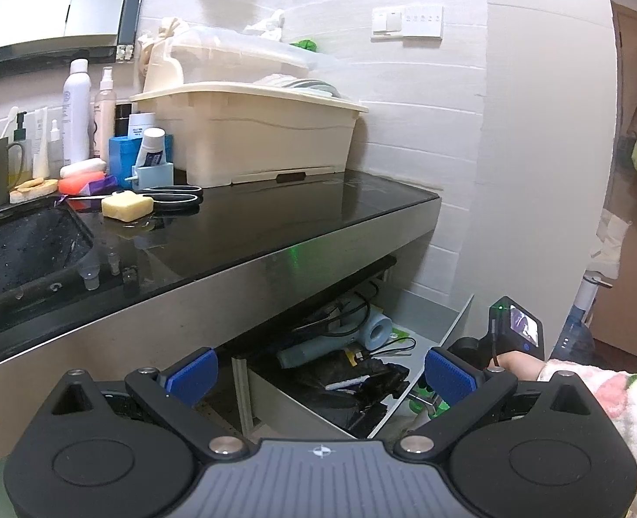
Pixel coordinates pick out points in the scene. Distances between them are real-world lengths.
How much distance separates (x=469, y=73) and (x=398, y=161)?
0.256 m

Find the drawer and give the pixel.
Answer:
(447, 330)

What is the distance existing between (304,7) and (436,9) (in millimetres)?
383

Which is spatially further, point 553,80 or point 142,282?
point 553,80

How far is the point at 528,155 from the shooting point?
0.495 m

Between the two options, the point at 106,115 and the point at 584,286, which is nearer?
the point at 106,115

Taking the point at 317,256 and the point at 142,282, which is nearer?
the point at 142,282

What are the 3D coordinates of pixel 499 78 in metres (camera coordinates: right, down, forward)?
(0.345, -0.352, 0.481)

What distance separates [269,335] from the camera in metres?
0.442

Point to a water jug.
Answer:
[578, 341]

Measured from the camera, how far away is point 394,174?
0.694 m

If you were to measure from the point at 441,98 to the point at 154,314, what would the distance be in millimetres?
638

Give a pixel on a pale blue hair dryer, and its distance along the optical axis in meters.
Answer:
(323, 349), 0.525 meters

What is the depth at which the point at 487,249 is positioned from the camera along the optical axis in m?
0.602

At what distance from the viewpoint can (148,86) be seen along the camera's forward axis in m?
0.488

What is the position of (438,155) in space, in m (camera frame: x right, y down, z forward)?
(0.248, -0.217, 0.616)

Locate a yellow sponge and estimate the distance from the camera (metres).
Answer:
(127, 206), 0.298 metres

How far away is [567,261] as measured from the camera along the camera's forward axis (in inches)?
19.37

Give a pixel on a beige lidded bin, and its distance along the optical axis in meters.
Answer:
(262, 131), 0.485 meters

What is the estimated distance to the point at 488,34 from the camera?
0.459m

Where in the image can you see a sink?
(22, 249)

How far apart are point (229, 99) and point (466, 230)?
51.0 centimetres

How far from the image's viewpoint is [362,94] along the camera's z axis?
2.238 ft
